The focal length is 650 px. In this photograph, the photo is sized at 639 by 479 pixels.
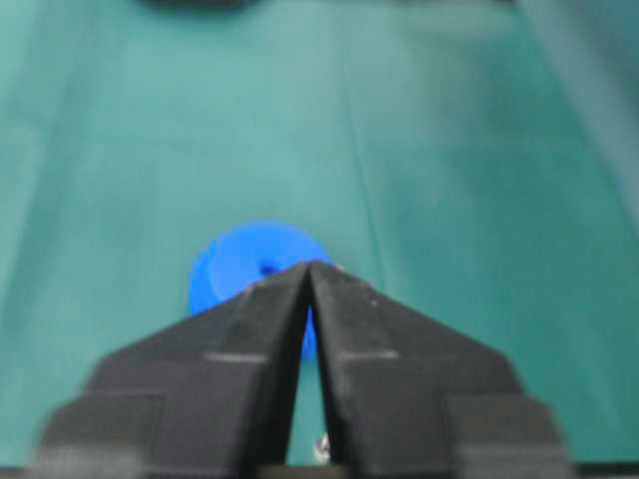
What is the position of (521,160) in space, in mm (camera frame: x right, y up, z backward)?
(178, 77, -561)

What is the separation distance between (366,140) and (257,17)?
20.5 cm

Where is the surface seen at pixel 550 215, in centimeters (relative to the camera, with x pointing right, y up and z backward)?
(18.8, 2.7, -52.0)

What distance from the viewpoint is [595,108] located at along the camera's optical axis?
0.597m

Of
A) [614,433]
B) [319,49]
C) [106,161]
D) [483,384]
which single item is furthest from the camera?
[319,49]

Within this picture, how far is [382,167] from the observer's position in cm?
53.0

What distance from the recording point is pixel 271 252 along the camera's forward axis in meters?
0.404

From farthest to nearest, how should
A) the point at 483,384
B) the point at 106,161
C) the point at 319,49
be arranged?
the point at 319,49 > the point at 106,161 > the point at 483,384

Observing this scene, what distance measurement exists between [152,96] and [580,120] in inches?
15.45

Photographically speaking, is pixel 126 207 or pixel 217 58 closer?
pixel 126 207

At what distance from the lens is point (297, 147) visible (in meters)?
0.534

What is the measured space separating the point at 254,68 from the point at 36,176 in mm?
222

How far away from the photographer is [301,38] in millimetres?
641

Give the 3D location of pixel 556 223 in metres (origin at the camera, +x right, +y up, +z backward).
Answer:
(0.191, 0.021, -0.514)

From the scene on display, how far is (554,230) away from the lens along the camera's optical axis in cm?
50.9

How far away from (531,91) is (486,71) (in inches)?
1.90

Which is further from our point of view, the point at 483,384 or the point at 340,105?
the point at 340,105

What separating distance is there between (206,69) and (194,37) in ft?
0.178

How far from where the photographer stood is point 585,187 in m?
0.548

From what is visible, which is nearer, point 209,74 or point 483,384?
point 483,384

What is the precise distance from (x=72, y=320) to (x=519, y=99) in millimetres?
449

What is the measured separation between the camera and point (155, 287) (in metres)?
0.428

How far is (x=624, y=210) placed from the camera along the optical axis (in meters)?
0.534
